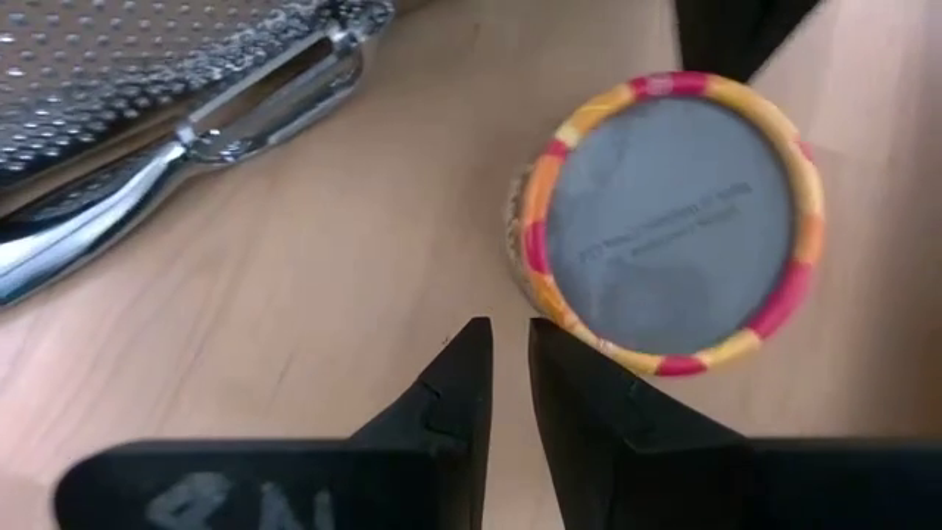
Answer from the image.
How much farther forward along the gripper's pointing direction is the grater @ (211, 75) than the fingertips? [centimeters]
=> 3.9 cm
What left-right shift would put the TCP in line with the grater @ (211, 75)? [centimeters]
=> 7.9 cm left
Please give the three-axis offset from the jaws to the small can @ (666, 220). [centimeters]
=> 3.0 cm right, 2.9 cm up, 0.0 cm forward
